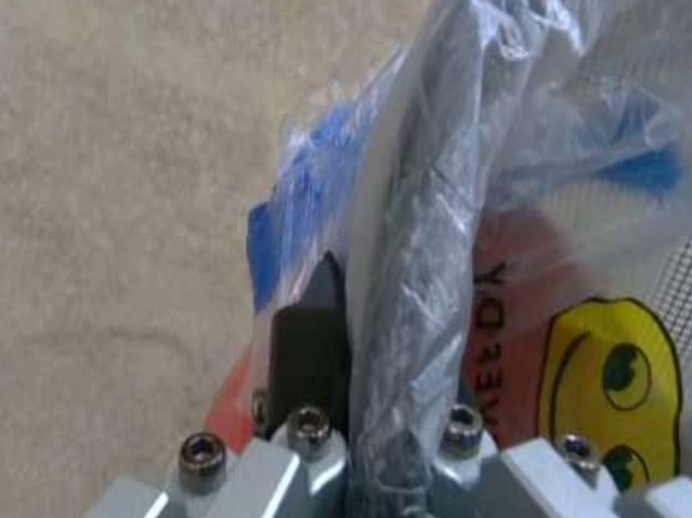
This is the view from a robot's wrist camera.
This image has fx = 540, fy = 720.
Depth reading at the spot at pixel (671, 230)?
1: 12 in 2: 7 in
2
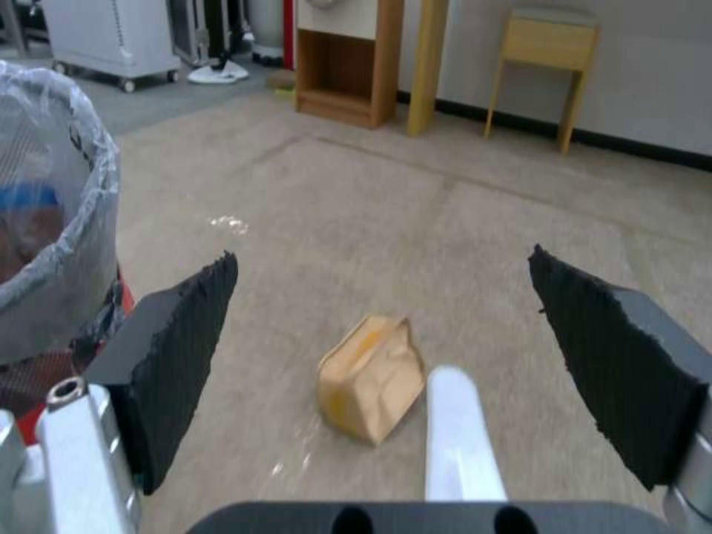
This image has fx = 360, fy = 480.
Depth reading at the crumpled brown paper bag near (371, 377)?
1: 30 in 2: 46 in 3: 13 in 4: 20 in
4
